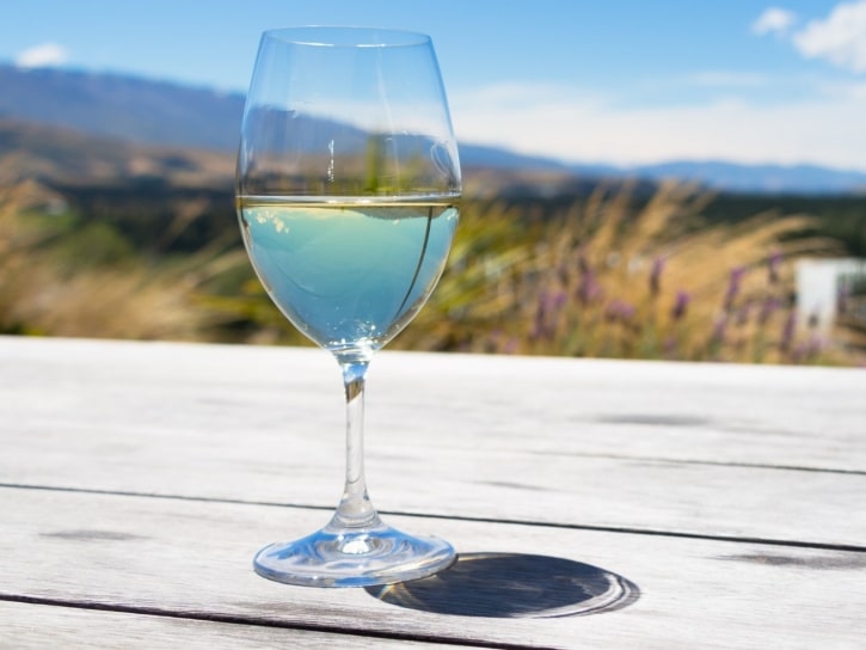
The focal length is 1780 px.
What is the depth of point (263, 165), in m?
0.653
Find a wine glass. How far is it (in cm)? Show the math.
Pixel: (350, 243)
Edges: (345, 28), (355, 581)
Size in the image = sqrt((355 - 345)**2 + (581 - 28)**2) = 553 px
Actual size ~ 20.3 cm
Distance = focal length * actual size / size in the image = 1780 * 20.3 / 553 = 65.3 cm
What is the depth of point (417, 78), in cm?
66.5
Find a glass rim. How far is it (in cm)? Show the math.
Pixel: (348, 36)
Edges: (263, 35), (431, 40)
Size in the image = sqrt((431 - 263)**2 + (40 - 35)**2) = 168 px
Actual size ~ 6.3 cm
Distance = focal length * actual size / size in the image = 1780 * 6.3 / 168 = 66.8 cm
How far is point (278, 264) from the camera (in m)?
0.652
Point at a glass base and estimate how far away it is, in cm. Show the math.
Pixel: (352, 557)
Edges: (255, 562), (453, 552)
Size in the image = sqrt((453 - 255)**2 + (562 - 552)**2) = 198 px
Actual size ~ 7.2 cm
Distance = focal length * actual size / size in the image = 1780 * 7.2 / 198 = 64.7 cm
